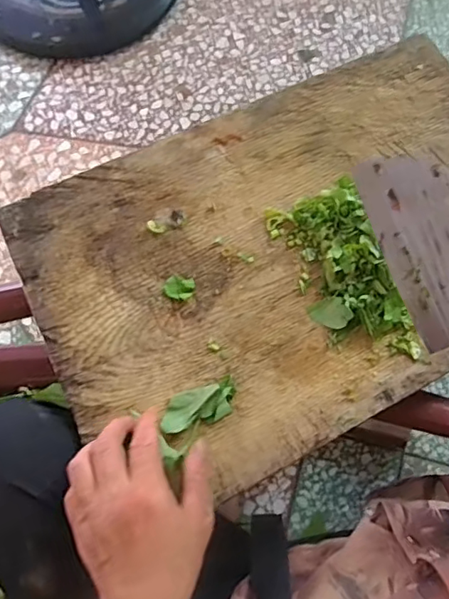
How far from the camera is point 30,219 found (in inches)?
20.28

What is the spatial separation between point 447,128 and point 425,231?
0.223 metres

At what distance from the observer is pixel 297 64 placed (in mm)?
998

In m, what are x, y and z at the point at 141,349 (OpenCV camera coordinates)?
(-0.070, 0.042, 0.477)

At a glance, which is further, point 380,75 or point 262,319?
point 380,75

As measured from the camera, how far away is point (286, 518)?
80.6cm

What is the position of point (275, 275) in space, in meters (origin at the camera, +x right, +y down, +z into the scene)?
(0.048, -0.023, 0.486)

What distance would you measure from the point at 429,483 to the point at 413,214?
0.977 ft

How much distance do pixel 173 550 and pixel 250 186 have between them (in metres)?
0.315

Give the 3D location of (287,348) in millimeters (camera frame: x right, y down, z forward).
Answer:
(57, 43, 466)

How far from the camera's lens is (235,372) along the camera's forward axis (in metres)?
0.467

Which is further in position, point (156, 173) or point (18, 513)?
point (156, 173)

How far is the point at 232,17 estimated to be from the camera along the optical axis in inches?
40.92

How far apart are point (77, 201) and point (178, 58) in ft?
2.104

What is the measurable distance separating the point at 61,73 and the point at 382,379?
0.903 m

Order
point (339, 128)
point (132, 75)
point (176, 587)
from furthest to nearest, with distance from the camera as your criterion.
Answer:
1. point (132, 75)
2. point (339, 128)
3. point (176, 587)

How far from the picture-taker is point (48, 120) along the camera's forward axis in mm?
1022

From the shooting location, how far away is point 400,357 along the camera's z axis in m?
0.446

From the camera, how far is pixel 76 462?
40.6 cm

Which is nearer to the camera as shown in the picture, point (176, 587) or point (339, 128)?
point (176, 587)

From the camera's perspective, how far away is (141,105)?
1.011m

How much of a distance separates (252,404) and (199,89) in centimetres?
74.5

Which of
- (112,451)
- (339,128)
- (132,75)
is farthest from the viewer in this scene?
(132,75)
